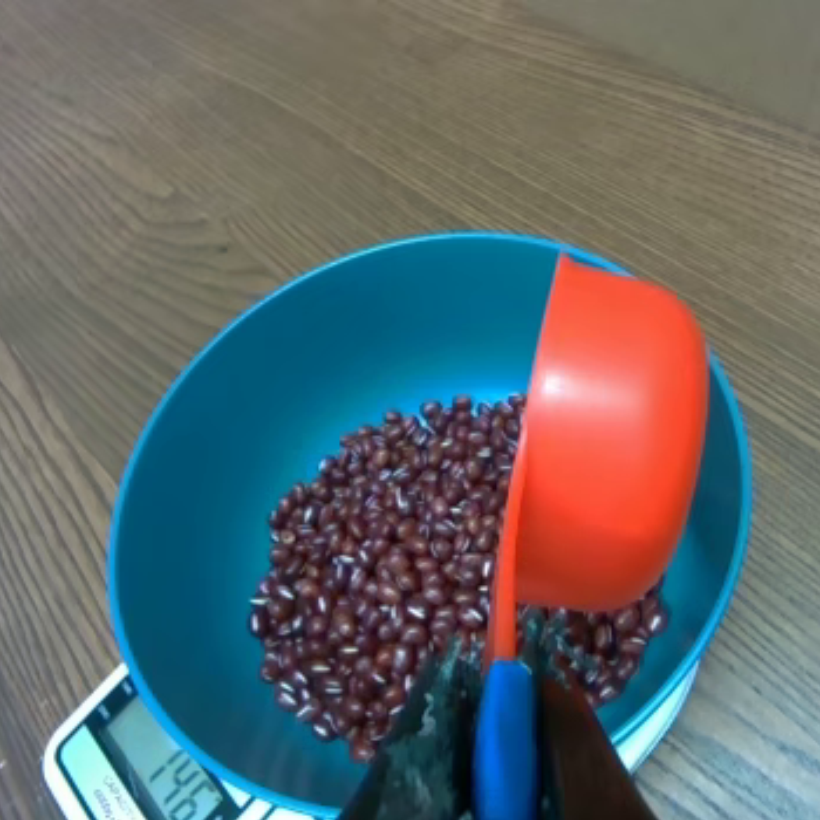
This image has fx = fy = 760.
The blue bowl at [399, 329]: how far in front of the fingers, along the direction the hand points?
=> About 18 centimetres along the axis.
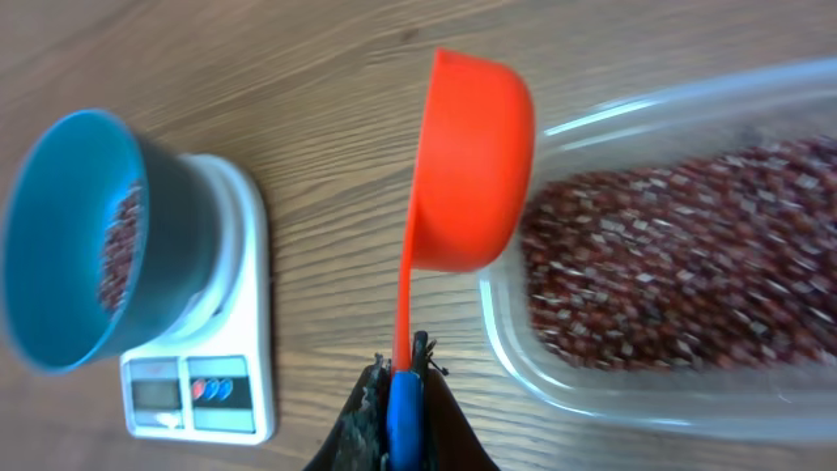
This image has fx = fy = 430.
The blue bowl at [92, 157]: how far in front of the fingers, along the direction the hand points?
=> About 24 centimetres along the axis.
